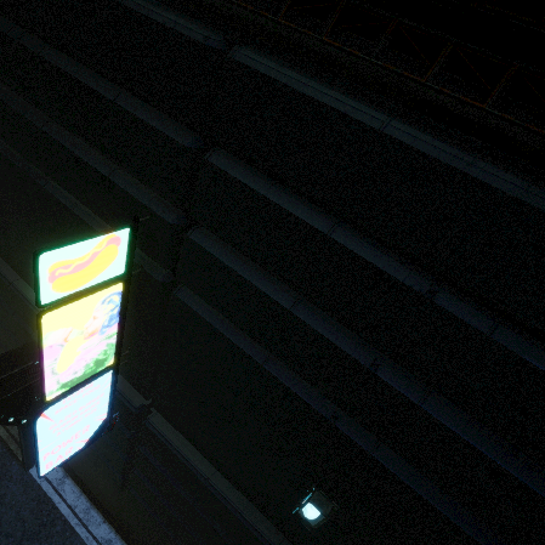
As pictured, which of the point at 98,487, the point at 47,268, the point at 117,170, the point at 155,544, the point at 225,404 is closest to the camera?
the point at 47,268

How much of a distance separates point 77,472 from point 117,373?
6916mm

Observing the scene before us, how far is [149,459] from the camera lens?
720 cm

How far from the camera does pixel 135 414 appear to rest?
694 cm

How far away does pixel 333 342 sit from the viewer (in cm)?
392

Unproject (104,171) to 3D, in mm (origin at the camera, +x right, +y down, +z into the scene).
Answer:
(-2219, -1315, 5073)

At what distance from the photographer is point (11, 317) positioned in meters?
8.77

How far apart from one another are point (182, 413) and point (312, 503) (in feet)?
8.42

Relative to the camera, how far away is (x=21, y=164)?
6.23m

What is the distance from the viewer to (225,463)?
6130 millimetres

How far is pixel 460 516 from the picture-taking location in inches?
151

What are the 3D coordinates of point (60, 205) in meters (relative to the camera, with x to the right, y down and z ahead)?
(-3.32, -1.03, 5.92)

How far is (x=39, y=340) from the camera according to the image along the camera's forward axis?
4370mm

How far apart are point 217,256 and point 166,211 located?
0.92 metres

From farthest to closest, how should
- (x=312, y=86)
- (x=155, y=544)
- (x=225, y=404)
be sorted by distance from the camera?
(x=155, y=544) > (x=225, y=404) > (x=312, y=86)

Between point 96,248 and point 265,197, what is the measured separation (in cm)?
207

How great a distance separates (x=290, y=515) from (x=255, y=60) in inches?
232

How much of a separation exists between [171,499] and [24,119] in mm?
7111

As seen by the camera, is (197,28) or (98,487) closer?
(197,28)

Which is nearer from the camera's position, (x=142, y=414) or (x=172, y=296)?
(x=172, y=296)

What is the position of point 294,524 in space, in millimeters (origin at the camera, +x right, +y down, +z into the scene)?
(321, 3814, 5642)

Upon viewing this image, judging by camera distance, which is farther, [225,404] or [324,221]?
[225,404]

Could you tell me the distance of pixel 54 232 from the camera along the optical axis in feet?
22.1
